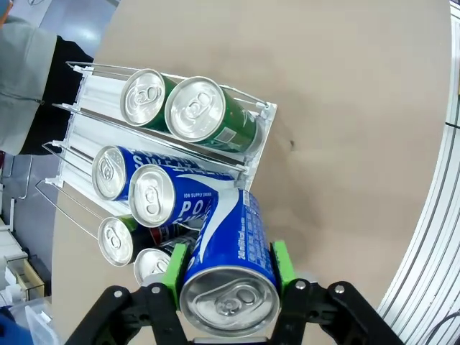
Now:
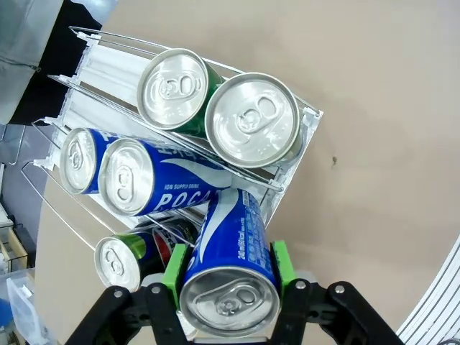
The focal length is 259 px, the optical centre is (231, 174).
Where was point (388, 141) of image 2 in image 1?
[339, 120]
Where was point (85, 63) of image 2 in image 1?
[83, 92]
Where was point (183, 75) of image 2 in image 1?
[149, 86]
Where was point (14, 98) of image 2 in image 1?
[23, 129]
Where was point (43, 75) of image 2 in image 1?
[49, 104]
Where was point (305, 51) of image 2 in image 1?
[258, 57]
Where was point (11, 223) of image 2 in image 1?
[25, 254]
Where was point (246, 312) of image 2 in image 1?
moved
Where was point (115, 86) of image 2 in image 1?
[109, 108]
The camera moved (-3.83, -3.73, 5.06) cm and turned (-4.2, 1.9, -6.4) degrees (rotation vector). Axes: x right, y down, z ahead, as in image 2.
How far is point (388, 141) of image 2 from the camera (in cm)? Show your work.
Same point in image 1: (339, 120)
Lens distortion: too large to triangulate
Estimated depth: about 23.8 cm
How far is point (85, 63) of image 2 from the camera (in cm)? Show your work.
Same point in image 1: (83, 92)
Lens distortion: too large to triangulate
Estimated depth: about 34.5 cm
